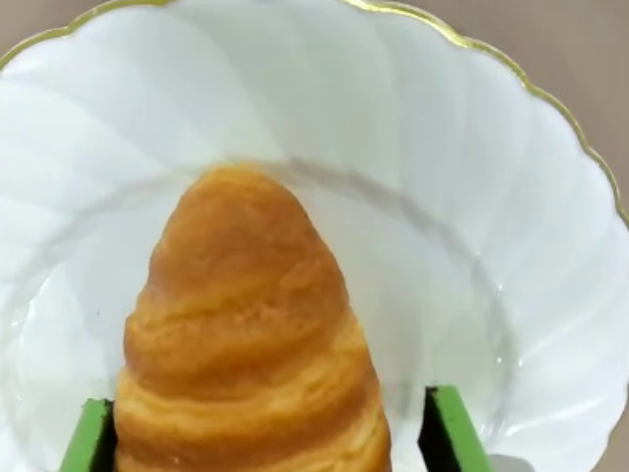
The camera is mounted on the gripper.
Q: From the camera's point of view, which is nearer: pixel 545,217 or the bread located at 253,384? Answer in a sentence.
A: For pixel 545,217 versus the bread located at 253,384, closer to the camera is the bread located at 253,384.
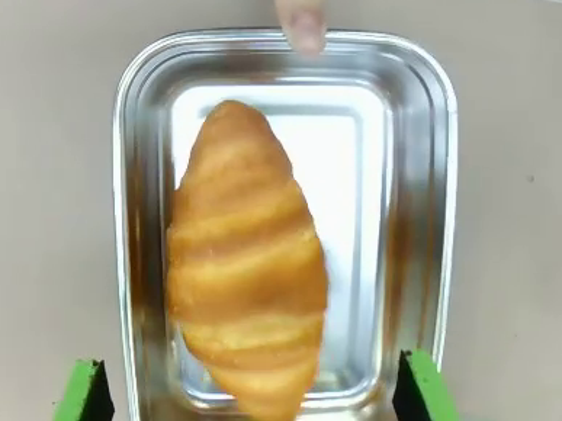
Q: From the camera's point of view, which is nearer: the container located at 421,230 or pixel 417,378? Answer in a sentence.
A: For the container located at 421,230 versus pixel 417,378, closer to the camera is pixel 417,378.
